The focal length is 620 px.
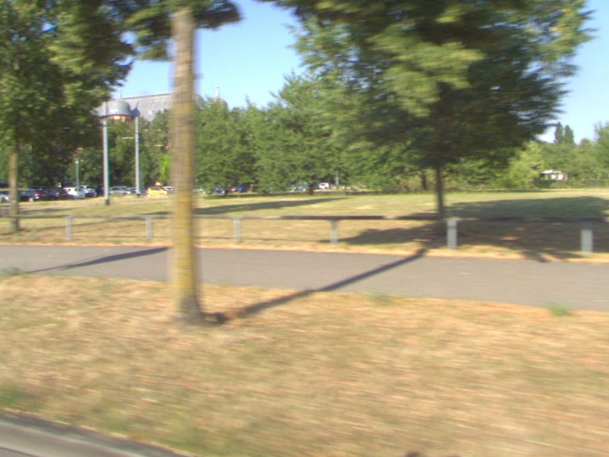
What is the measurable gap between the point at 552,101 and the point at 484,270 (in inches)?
199

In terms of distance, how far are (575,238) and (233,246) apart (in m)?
7.07

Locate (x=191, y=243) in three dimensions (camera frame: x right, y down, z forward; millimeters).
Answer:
(-1124, 142, 6101)

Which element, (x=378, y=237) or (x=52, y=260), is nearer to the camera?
(x=52, y=260)

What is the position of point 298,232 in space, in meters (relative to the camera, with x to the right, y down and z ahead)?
(-0.15, 0.09, 15.91)

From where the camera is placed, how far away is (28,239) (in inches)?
595

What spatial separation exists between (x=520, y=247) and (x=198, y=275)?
8100 millimetres

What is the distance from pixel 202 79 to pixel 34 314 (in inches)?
133

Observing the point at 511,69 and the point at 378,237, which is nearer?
the point at 511,69

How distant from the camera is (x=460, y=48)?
24.2ft

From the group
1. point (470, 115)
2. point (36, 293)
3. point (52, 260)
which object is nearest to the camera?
point (36, 293)

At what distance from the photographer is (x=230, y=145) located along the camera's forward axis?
164ft

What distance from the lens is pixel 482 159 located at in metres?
12.9

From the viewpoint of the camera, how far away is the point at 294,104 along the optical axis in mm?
49181

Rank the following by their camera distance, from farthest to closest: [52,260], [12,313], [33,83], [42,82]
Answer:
[42,82] > [33,83] > [52,260] > [12,313]

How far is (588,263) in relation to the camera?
10.3 metres

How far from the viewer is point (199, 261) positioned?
615 cm

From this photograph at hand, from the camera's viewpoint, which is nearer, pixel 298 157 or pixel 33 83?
pixel 33 83

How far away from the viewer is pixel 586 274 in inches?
364

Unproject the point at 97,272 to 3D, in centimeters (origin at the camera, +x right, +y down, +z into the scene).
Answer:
(-351, 71, 1042)

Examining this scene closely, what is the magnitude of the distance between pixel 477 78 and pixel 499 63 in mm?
1105

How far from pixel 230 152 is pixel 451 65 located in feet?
169

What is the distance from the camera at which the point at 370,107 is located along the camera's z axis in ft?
46.1
